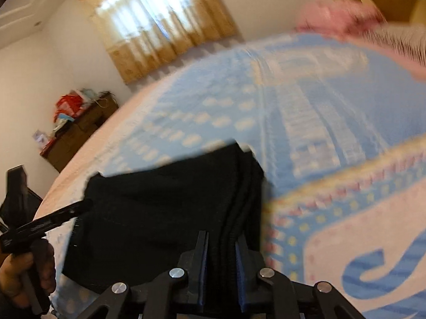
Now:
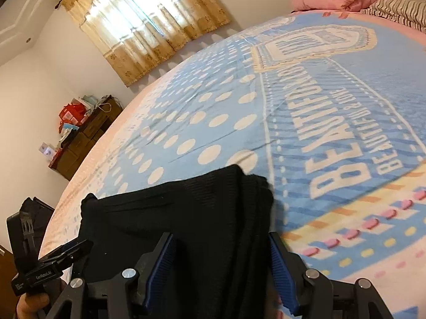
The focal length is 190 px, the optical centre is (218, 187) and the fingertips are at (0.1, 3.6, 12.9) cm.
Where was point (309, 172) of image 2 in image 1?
[294, 161]
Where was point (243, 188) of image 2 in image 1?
[241, 163]
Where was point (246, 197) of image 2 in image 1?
[243, 169]
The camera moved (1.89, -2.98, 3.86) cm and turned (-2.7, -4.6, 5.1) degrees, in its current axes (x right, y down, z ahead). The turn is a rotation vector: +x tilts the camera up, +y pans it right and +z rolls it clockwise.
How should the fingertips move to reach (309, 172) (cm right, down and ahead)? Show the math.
Same point in image 1: (294, 161)
Lens distortion: too large to triangulate
Depth by eye: about 12.6 cm
Right of the camera: about 6.6 cm
Down from the camera: about -1.1 cm
Offset = (right, down, depth) - fingertips = (6.6, -1.1, 12.6) - (0.1, 3.6, 12.9) = (6.5, -4.7, -0.3) cm
Between the fingers? no
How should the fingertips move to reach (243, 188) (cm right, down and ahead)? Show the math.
Same point in image 1: (241, 163)
Lens distortion: small
Corrected for the turn = (241, 163) rotated by (2.7, 4.6, -5.1) degrees = (254, 151)
Shift in y = 151 - 188 = -37 px
Pixels from centre = 151 - 187 = -36 px
Depth = (focal length * move down - pixels from centre * move ahead) / shift = (190 * (-2.98) - (-36) * 3.86) / (-37) = (-566.2 - (-138.96)) / (-37) = -427.24 / (-37) = 11.5 cm
Right of the camera = (x - centre x) * depth / focal length = (243 - 218) * 11.5 / 190 = 1.5 cm
Down from the camera = (y - centre y) * depth / focal length = (188 - 187) * 11.5 / 190 = 0.1 cm
Offset = (right, down, depth) - fingertips = (1.5, 0.1, 11.5) - (0.1, 3.6, 12.9) = (1.4, -3.5, -1.4) cm
Between the fingers? no
